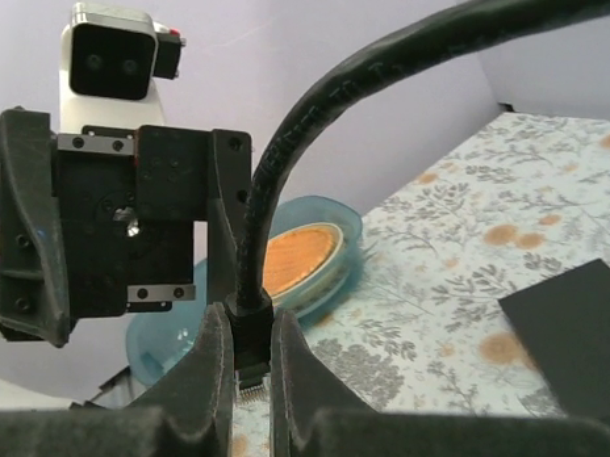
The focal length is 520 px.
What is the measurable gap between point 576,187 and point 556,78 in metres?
0.228

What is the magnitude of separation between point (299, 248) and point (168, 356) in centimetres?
25.3

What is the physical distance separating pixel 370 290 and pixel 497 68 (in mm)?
468

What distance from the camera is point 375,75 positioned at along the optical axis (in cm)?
7.5

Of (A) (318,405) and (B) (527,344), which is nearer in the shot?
(A) (318,405)

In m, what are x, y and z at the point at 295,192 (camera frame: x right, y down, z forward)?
(-0.018, -0.059, 0.859)

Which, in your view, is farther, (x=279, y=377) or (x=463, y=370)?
(x=463, y=370)

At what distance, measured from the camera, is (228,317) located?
131 millimetres

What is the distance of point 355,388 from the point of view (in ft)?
1.803

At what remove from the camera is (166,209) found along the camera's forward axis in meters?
0.270

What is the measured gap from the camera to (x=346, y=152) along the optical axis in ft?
2.864

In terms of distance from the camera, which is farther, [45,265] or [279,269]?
[279,269]

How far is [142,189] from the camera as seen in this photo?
26.4 cm

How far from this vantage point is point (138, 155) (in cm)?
26.3

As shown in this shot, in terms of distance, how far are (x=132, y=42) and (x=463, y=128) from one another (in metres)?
0.779

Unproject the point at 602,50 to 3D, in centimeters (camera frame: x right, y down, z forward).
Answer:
(38.0, -22.7, 70.1)

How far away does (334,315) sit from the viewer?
672 millimetres
